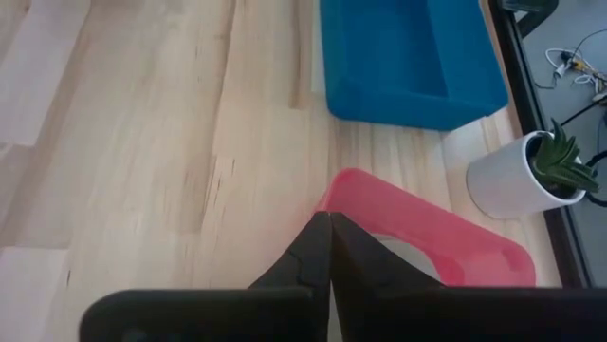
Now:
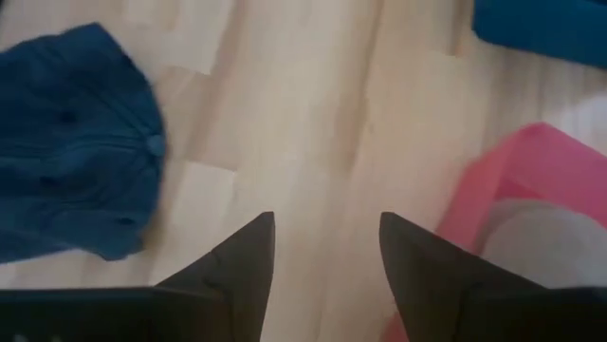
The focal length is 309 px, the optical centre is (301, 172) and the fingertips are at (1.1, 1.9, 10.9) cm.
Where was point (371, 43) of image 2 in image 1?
[217, 99]
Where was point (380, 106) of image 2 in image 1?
[228, 161]
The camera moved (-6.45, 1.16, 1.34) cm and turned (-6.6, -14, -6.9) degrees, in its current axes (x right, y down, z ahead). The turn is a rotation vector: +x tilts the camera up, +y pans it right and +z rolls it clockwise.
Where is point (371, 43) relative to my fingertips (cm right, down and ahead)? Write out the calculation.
Same point in image 1: (217, 99)
Lens distortion: small
Corrected for the turn = (217, 99) rotated by (6.6, 14, 6.9) degrees = (304, 58)
Shift in x = 304 - 371 = -67 px
Pixels from centre = 304 - 301 = 3 px
Depth = (focal length · move right - pixels from centre · move ahead) / shift = (309 · (-6.45) - 3 · 1.34) / (-67) = (-1993.05 - 4.02) / (-67) = -1997.07 / (-67) = 29.8 cm
Right of the camera = (x - centre x) · depth / focal length = (371 - 301) · 29.8 / 309 = 6.8 cm
Down from the camera = (y - centre y) · depth / focal length = (43 - 172) · 29.8 / 309 = -12.4 cm
Offset = (right, down, depth) - fingertips = (6.8, -12.4, 29.8) - (1.1, 1.9, 10.9) = (5.7, -14.3, 18.9) cm
Between the fingers? no
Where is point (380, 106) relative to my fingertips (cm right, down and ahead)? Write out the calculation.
Same point in image 1: (228, 161)
Lens distortion: small
Corrected for the turn = (228, 161) rotated by (6.6, 14, 6.9) degrees = (308, 122)
Shift in x = 308 - 380 = -72 px
Pixels from centre = 308 - 301 = 7 px
Depth = (focal length · move right - pixels from centre · move ahead) / shift = (309 · (-6.45) - 7 · 1.34) / (-72) = (-1993.05 - 9.38) / (-72) = -2002.43 / (-72) = 27.8 cm
Right of the camera = (x - centre x) · depth / focal length = (380 - 301) · 27.8 / 309 = 7.1 cm
Down from the camera = (y - centre y) · depth / focal length = (106 - 172) · 27.8 / 309 = -5.9 cm
Offset = (right, down, depth) - fingertips = (7.1, -5.9, 27.8) - (1.1, 1.9, 10.9) = (6.0, -7.8, 16.9) cm
Between the fingers? no
